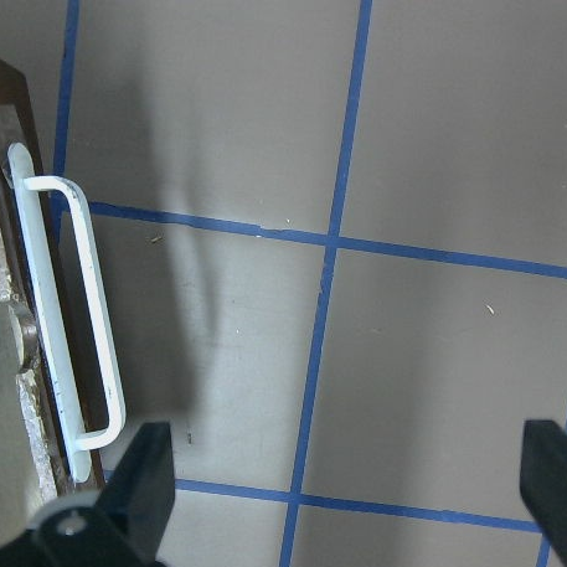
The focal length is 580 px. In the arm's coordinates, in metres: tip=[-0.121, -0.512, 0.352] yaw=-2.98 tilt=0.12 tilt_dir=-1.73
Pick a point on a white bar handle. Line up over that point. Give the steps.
White bar handle: pixel (97, 312)
Where the gripper would land: (312, 302)
Error right in the image: about -0.135 m
Error up in the image: about 0.012 m
Image right, in the arm's axes = (cos(yaw), sin(yaw)) = (cos(-2.98), sin(-2.98)) = (-0.987, -0.161)
Image up, in the arm's axes = (-sin(yaw), cos(yaw)) = (0.161, -0.987)
Move = error right * image right + error up * image up = -0.135 * (-0.987, -0.161) + 0.012 * (0.161, -0.987) = (0.135, 0.010) m
New position = tip + move = (-0.121, -0.512) + (0.135, 0.010) = (0.014, -0.502) m
Length of the move = sqrt(0.135^2 + 0.010^2) = 0.135 m
Lined up to begin with (within 0.02 m)? 0.135 >= 0.02, so no
